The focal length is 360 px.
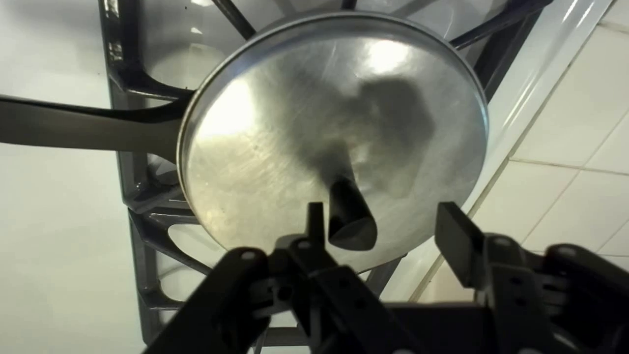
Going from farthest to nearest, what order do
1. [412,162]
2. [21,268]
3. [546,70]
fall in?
[21,268]
[546,70]
[412,162]

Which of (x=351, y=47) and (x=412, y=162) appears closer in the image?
(x=351, y=47)

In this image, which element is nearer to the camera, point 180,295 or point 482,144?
point 482,144

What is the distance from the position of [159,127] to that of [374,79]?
0.10m

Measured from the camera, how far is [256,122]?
158mm

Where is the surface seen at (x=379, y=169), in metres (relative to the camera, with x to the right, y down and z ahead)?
(0.031, -0.005, 0.181)

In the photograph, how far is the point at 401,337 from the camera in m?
0.07

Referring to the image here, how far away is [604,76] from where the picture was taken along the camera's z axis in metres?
0.28

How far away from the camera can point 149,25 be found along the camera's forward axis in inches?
9.12

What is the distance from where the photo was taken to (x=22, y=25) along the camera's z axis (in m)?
0.21

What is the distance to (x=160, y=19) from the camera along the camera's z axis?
0.770 feet

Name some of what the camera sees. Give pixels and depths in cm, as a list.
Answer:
- black knob (351, 216): 15.7 cm
- round silver metal lid (307, 140): 16.6 cm

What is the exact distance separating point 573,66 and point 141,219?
0.36m

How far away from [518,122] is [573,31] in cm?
7.4

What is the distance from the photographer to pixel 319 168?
17.5 centimetres

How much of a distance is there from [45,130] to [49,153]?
0.399 ft

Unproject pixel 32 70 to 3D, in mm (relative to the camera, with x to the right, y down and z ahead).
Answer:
(-177, -68, 225)

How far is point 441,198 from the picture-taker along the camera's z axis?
20.2 centimetres
